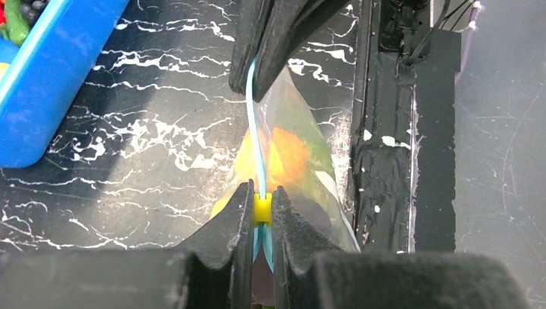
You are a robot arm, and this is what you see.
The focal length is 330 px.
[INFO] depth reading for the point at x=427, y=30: 46 cm.
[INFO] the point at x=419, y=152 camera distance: 42 cm.
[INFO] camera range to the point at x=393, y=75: 45 cm.
